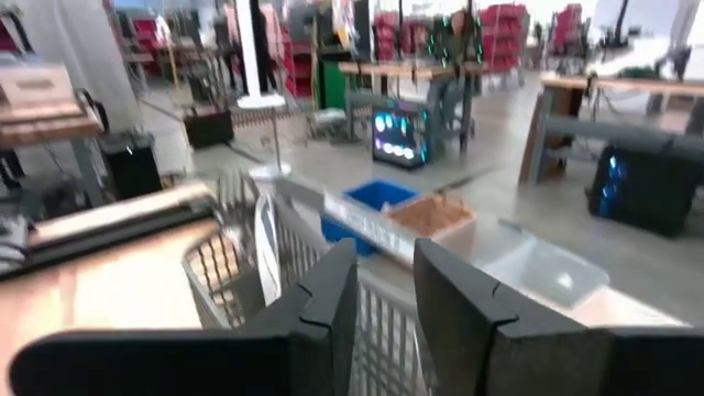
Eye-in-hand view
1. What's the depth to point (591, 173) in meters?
2.95
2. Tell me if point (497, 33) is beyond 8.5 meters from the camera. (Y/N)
N.
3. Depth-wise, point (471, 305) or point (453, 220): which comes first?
point (471, 305)
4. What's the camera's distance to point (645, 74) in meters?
2.14
